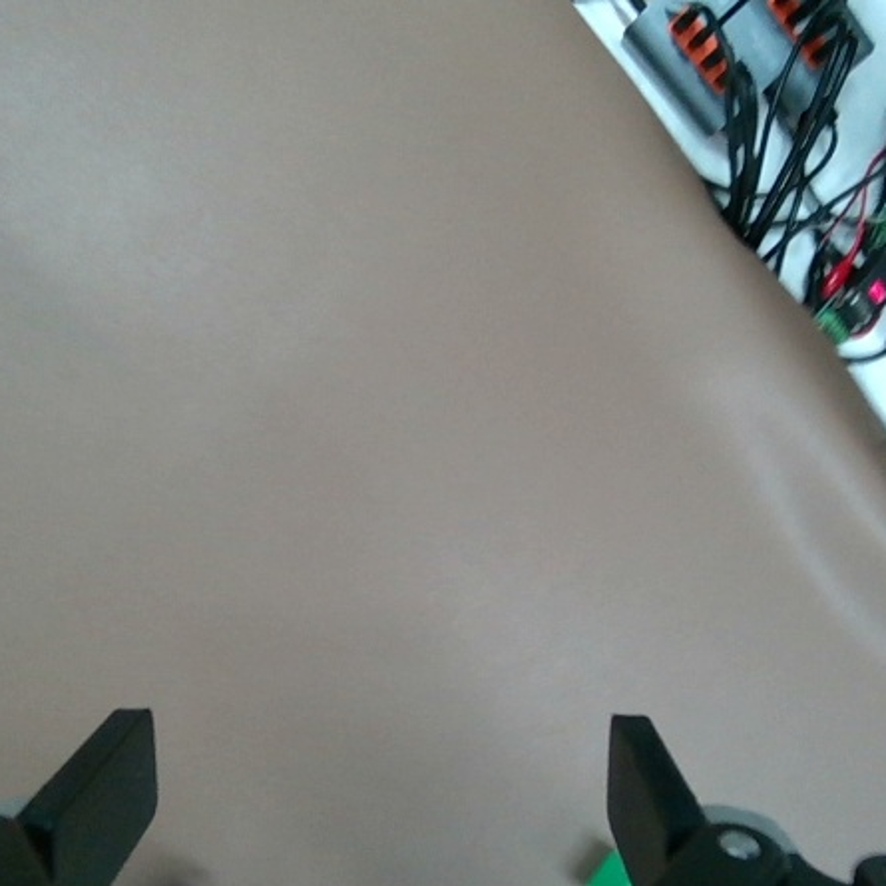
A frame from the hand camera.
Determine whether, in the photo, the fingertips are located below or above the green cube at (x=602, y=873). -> In the photo, the fingertips are above the green cube at (x=602, y=873).
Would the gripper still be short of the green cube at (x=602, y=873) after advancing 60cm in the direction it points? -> No.
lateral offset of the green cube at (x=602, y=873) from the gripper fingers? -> Roughly 128mm to the right for the green cube at (x=602, y=873).
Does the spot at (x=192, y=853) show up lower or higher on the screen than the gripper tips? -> In the picture, the spot at (x=192, y=853) appears lower than the gripper tips.
